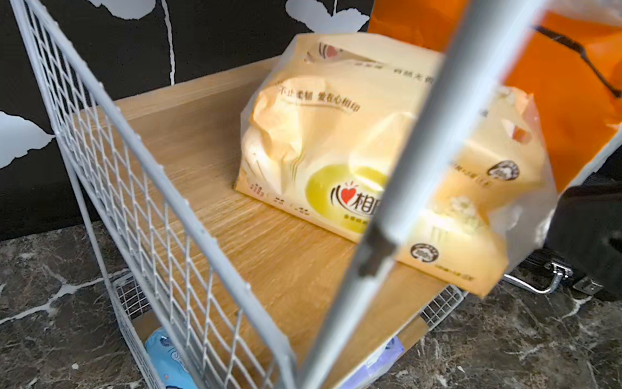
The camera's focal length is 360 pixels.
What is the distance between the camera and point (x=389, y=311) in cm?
Approximately 15.2cm.
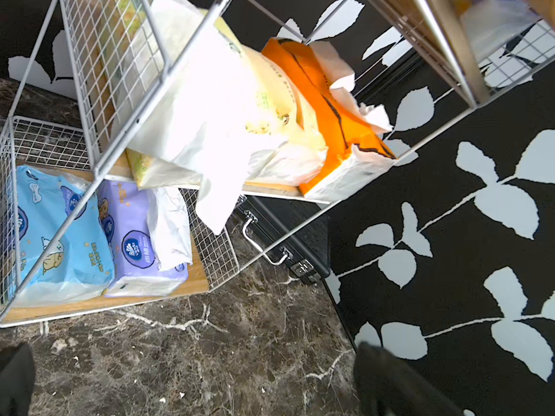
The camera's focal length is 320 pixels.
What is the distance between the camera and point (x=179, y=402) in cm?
Approximately 39.2cm.
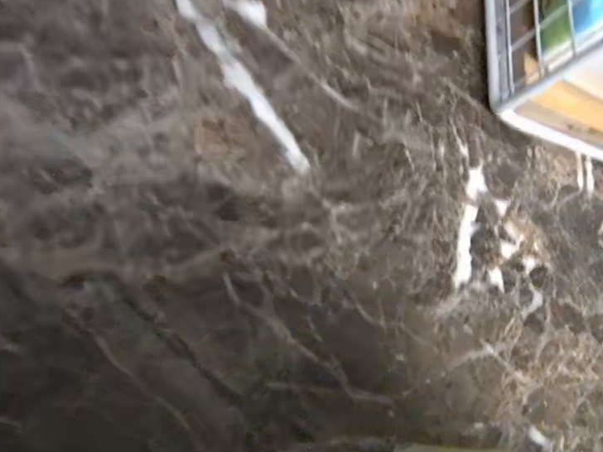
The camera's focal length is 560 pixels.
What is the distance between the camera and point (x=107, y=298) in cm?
Approximately 12.9cm.
